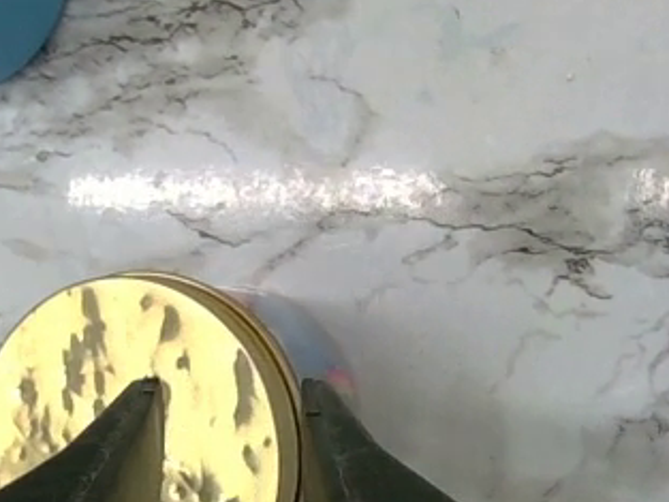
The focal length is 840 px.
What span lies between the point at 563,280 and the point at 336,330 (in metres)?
0.064

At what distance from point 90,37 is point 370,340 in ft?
0.440

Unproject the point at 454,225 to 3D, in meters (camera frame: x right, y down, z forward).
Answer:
(0.033, -0.007, 0.236)

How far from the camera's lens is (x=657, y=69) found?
22.4cm

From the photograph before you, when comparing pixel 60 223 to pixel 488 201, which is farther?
pixel 60 223

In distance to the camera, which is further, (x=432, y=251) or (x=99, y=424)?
(x=432, y=251)

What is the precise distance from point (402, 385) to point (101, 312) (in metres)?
0.090

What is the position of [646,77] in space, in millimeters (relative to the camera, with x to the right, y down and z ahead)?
(80, -44, 225)

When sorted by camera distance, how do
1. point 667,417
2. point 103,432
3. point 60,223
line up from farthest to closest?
point 60,223
point 667,417
point 103,432

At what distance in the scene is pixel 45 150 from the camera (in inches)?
10.78

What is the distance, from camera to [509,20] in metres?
0.235

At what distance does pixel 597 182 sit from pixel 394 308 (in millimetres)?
63

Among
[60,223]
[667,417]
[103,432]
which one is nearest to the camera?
[103,432]

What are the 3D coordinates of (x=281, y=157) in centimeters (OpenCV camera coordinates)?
(-1.6, -2.8, 25.1)

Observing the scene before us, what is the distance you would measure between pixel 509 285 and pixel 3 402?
0.135 metres

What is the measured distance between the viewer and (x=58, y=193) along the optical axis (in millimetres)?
272

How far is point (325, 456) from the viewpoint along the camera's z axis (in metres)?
0.106

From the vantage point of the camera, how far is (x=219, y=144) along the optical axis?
0.257m

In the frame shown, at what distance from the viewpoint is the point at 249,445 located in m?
0.178

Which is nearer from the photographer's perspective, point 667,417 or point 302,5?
point 667,417

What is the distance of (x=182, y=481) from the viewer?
7.16 inches

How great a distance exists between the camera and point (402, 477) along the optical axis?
0.324ft

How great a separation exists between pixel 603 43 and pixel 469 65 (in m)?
0.035
